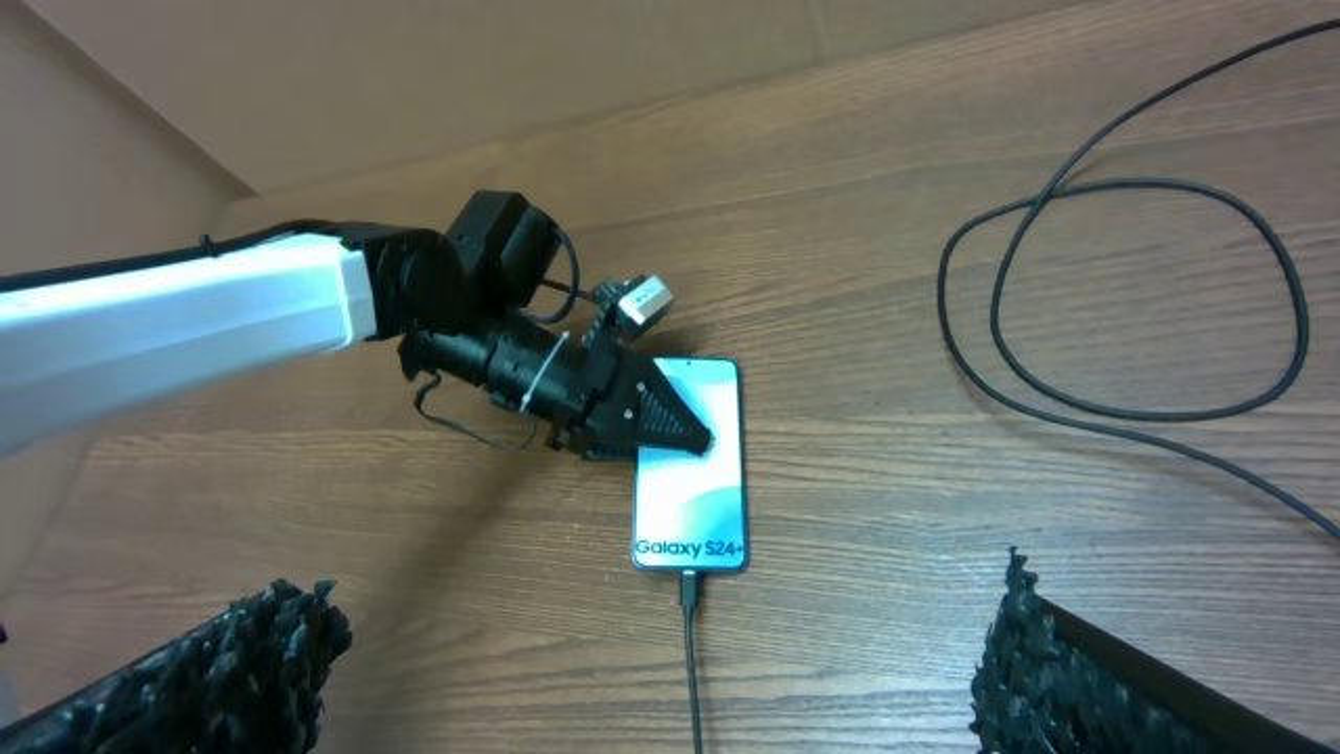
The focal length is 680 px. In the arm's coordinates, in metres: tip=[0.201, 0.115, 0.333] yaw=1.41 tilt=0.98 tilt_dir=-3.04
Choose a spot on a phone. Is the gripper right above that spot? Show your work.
Phone: pixel (691, 522)
Where the gripper would land: (892, 717)
Gap right in the picture ≈ -0.110 m
Gap up in the picture ≈ 0.119 m
Picture right, in the arm's axes = (cos(yaw), sin(yaw)) = (cos(1.41), sin(1.41)) = (0.160, 0.987)
Picture up, in the arm's axes = (-sin(yaw), cos(yaw)) = (-0.987, 0.160)
Move = gap right × picture right + gap up × picture up = -0.110 × (0.160, 0.987) + 0.119 × (-0.987, 0.160) = (-0.135, -0.090) m
Goal = tip + move = (0.201, 0.115) + (-0.135, -0.090) = (0.066, 0.025) m
Length of the move = √((-0.135)² + (-0.090)²) = 0.162 m
Lined up (within 0.02 m)? 0.162 ≥ 0.02, so no
